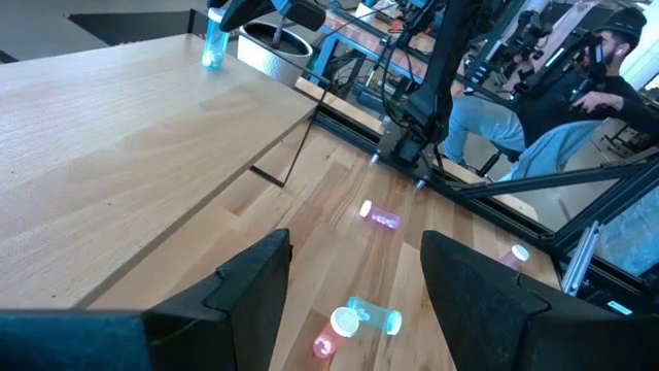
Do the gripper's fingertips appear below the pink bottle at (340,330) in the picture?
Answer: No
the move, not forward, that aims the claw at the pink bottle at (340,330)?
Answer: 3mm to the left; 172mm down
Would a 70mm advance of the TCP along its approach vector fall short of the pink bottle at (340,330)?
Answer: Yes
